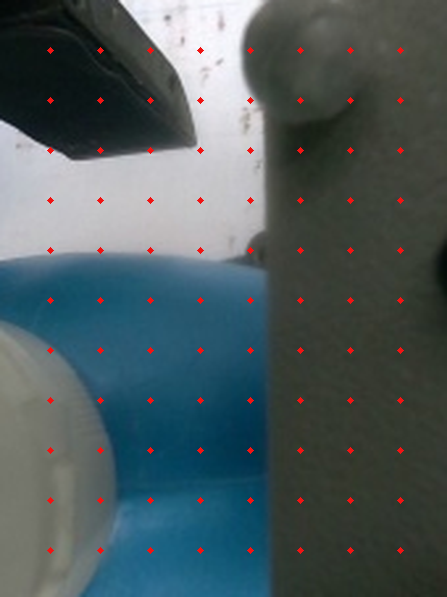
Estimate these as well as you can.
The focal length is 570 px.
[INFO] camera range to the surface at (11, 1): 65 millimetres
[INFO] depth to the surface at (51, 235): 338 millimetres
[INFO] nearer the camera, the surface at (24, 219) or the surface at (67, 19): the surface at (67, 19)
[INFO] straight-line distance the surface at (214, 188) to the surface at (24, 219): 116 millimetres
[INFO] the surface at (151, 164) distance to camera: 333 millimetres
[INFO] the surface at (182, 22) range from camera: 337 millimetres
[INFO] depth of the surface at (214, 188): 326 millimetres
